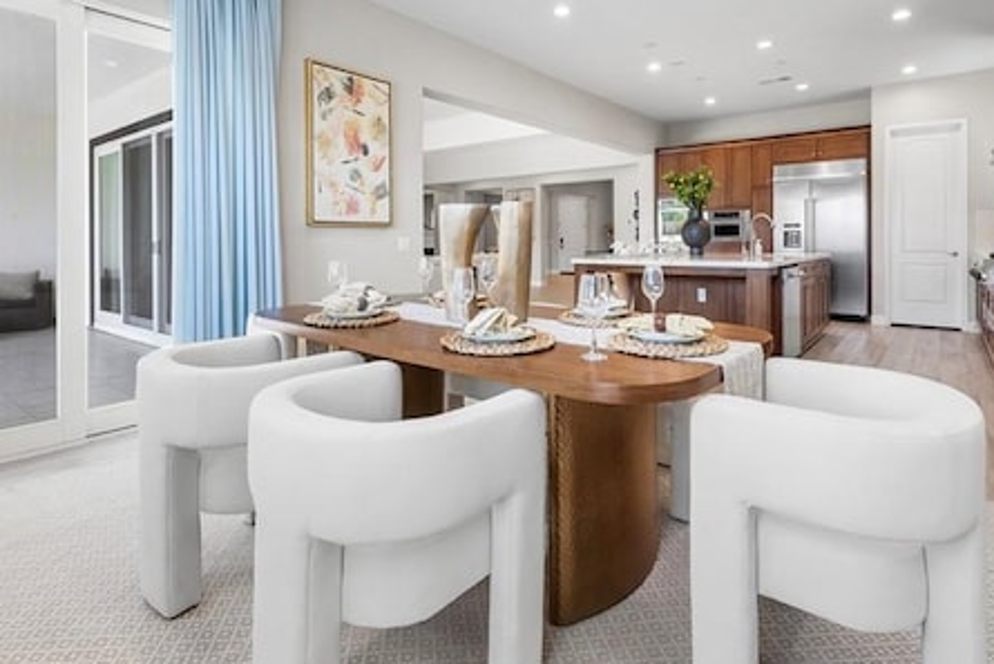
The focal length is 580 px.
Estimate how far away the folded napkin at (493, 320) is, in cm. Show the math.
Edge pixels: (463, 327), (518, 324)
Actual size ≈ 16.3 cm
Apparent size = √((518 - 463)² + (327 - 324)²) = 55 px
Depth = focal length × actual size / apparent size = 580 × 16.3 / 55 = 171.9 cm
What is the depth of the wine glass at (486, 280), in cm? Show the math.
Edge pixels: (486, 252), (486, 303)
Actual size ≈ 17.9 cm
Apparent size = 303 - 252 = 51 px
Depth = focal length × actual size / apparent size = 580 × 17.9 / 51 = 203.6 cm
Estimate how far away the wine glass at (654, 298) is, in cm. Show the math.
Edge pixels: (654, 263), (656, 332)
Actual size ≈ 20.4 cm
Apparent size = √((656 - 654)² + (332 - 263)²) = 69 px
Depth = focal length × actual size / apparent size = 580 × 20.4 / 69 = 171.5 cm
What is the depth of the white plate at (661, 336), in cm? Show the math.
Edge pixels: (626, 333), (704, 338)
Actual size ≈ 21.6 cm
Apparent size = √((704 - 626)² + (338 - 333)²) = 78 px
Depth = focal length × actual size / apparent size = 580 × 21.6 / 78 = 160.6 cm
